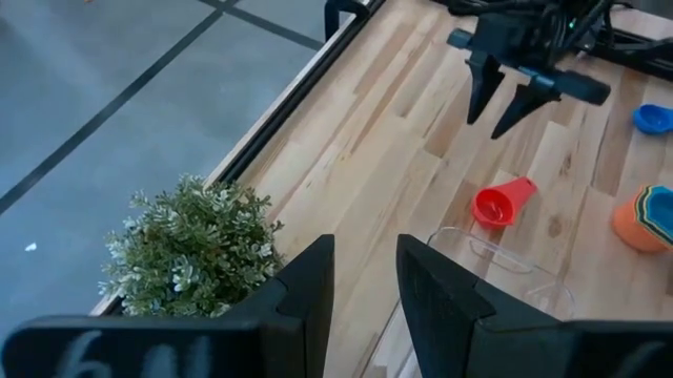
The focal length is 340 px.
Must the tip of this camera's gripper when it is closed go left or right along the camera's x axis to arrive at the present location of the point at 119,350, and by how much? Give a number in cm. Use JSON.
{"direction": "left", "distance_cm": 3.4}

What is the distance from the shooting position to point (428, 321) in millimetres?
80

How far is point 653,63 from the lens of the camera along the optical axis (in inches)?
25.37

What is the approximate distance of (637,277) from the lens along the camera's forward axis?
0.480 m

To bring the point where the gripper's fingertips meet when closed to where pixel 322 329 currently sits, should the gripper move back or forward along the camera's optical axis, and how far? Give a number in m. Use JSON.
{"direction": "back", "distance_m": 0.032}

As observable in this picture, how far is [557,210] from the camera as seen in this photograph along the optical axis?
52.9 cm

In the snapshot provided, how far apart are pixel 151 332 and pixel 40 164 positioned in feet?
6.884

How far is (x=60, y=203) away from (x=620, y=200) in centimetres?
194.9

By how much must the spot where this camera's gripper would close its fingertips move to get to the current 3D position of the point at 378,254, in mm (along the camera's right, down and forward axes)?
(48, 73, 394)

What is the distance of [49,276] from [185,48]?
4.346 feet

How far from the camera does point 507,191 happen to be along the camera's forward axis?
51.3 cm

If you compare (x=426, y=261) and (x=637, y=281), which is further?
(x=637, y=281)

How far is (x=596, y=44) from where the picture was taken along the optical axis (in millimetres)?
667

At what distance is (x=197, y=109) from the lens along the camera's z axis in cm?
172.2

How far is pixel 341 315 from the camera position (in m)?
0.466

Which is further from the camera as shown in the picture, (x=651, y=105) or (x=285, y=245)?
(x=651, y=105)

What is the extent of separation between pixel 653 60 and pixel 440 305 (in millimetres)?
861

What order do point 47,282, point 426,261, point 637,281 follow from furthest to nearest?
1. point 47,282
2. point 637,281
3. point 426,261

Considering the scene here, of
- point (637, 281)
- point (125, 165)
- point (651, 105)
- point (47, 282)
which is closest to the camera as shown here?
point (637, 281)

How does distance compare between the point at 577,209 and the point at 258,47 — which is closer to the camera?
the point at 577,209

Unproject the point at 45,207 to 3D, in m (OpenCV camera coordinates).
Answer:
(-1.301, 0.068, 1.498)

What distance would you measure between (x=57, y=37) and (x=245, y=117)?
1351 mm

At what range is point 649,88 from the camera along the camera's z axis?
63.8 centimetres

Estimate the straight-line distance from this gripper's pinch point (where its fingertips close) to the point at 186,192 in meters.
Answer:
0.256

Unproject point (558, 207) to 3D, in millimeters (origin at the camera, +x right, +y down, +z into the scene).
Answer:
(347, 24, 532)

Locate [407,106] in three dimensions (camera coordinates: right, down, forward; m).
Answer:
(0.127, -0.158, 0.628)

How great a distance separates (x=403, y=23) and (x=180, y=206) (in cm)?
63.2
